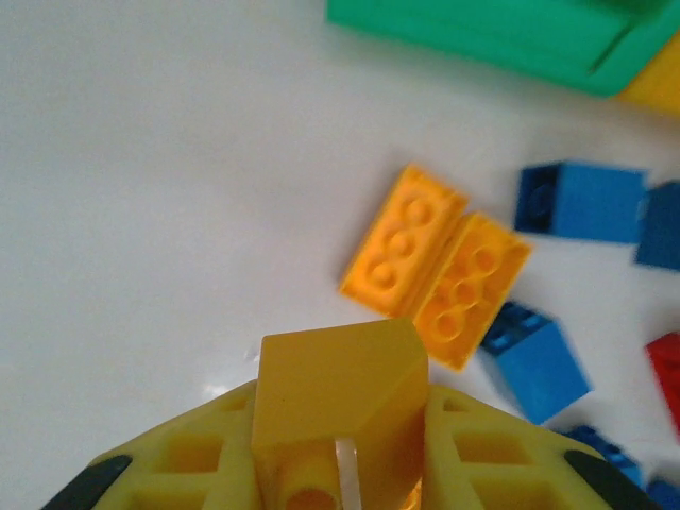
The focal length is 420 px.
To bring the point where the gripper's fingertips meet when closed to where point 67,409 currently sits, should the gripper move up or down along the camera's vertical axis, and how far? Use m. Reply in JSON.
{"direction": "down", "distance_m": 0.034}

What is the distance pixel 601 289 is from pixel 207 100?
0.684 feet

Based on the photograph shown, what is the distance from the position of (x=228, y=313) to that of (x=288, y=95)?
100 millimetres

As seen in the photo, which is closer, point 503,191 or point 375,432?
point 375,432

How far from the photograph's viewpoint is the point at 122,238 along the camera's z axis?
0.179 metres

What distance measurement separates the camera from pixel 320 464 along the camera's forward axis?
0.064 m

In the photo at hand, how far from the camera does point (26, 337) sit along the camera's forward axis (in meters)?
0.179

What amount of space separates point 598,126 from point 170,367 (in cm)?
23.0

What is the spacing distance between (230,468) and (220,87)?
15.8cm

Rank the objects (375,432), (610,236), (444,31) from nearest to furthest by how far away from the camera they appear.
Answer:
1. (375,432)
2. (444,31)
3. (610,236)

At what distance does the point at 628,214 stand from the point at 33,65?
250mm

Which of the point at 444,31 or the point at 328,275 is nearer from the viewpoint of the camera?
the point at 444,31

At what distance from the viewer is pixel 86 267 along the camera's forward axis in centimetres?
17.8

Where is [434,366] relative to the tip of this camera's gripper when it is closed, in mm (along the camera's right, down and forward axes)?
(44, 19, 109)

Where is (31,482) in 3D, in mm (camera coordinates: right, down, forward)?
(-139, 103, 187)

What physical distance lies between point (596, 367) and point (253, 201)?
0.192 m

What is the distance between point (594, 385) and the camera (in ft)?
0.707

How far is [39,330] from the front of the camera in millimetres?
179

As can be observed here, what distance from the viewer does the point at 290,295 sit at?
0.190 m

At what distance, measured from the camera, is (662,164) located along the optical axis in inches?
8.08

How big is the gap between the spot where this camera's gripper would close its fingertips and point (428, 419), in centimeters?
2.4

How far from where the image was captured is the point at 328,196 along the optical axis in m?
0.187

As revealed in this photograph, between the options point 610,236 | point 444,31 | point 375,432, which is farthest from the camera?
point 610,236

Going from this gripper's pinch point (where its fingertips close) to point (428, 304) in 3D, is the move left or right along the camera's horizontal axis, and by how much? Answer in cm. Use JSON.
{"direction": "right", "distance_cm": 3.6}

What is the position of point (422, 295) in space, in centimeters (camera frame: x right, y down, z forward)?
(3.5, 1.8, 17.7)

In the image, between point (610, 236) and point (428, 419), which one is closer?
point (428, 419)

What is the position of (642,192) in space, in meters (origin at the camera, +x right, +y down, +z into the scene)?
(0.125, -0.026, 0.172)
